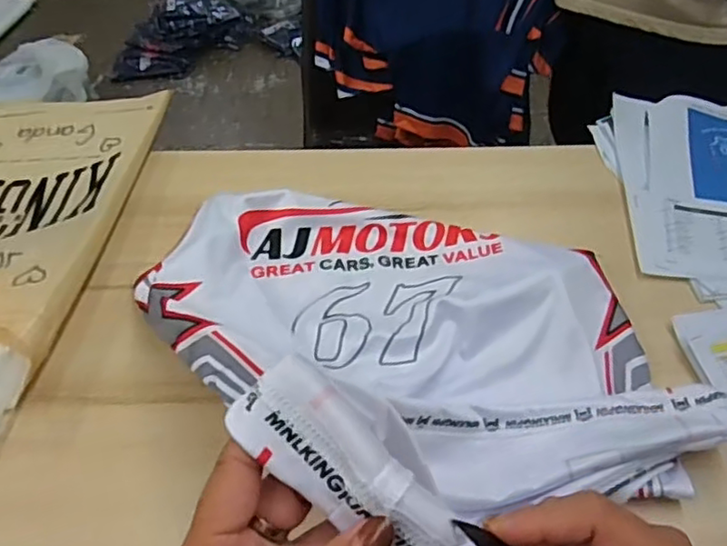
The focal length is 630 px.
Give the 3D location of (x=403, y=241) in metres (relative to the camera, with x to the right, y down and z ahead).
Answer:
(0.041, -0.033, 0.624)

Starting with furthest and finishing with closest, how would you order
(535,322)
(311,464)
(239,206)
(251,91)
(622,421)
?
(251,91), (239,206), (535,322), (622,421), (311,464)

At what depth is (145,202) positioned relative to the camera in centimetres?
68.7

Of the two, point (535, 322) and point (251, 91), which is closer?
point (535, 322)

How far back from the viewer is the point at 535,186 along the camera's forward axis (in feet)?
2.230

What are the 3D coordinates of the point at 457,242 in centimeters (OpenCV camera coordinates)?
(9.5, -3.2, 61.5)

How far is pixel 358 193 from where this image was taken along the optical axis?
0.721 m

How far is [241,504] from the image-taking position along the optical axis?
236 mm

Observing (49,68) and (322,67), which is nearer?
(322,67)

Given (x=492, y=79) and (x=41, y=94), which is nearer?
(x=492, y=79)

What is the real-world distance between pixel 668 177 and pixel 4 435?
26.44 inches

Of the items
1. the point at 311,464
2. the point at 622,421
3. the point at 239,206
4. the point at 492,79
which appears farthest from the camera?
the point at 492,79

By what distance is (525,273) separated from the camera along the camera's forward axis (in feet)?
1.828

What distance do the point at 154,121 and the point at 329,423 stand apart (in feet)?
1.949

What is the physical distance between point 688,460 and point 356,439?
1.200ft

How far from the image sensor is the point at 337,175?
727 mm

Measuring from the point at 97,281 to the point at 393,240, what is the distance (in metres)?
0.286

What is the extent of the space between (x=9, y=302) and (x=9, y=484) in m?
0.144

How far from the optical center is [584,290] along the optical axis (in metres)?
0.551

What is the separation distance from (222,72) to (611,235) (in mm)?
1959

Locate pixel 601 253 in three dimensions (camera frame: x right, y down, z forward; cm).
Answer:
(23.5, -2.0, 60.5)

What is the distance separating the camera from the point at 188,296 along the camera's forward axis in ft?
1.779

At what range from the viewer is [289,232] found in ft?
2.049
